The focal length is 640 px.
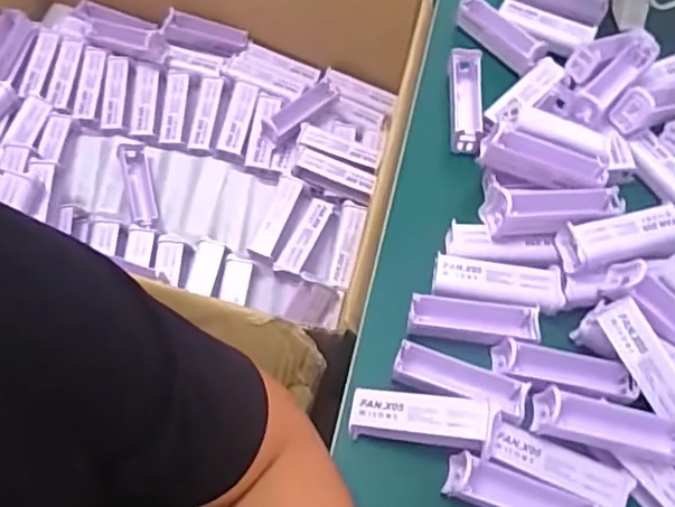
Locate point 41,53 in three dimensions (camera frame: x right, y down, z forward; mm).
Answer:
(-365, -248, 798)

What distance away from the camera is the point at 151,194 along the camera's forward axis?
0.741m

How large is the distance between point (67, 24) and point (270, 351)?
553 mm

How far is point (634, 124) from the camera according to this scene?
0.585 m

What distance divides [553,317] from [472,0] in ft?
1.111

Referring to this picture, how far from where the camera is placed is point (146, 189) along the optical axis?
74.4cm

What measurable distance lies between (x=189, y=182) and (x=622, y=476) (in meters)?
0.562

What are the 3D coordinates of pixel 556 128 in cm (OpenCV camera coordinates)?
(18.8, -10.7, 54.6)

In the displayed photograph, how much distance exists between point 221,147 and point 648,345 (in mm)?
506

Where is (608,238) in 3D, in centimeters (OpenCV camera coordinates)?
(21.1, -1.1, 49.5)

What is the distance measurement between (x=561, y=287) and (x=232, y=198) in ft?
1.338

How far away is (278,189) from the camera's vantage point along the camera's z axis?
0.735 metres

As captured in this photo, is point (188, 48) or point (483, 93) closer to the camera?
point (483, 93)

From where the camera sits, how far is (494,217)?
0.528m

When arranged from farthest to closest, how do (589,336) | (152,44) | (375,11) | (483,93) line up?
(152,44) → (375,11) → (483,93) → (589,336)

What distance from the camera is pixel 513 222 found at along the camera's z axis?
0.509 m

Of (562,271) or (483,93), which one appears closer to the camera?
(562,271)

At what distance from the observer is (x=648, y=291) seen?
1.633 feet

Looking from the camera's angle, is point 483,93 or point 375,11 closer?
point 483,93

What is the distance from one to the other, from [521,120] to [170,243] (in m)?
0.380

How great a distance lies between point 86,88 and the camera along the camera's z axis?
0.783 metres

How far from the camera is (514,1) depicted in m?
0.662

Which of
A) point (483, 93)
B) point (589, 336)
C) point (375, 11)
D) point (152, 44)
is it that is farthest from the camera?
point (152, 44)
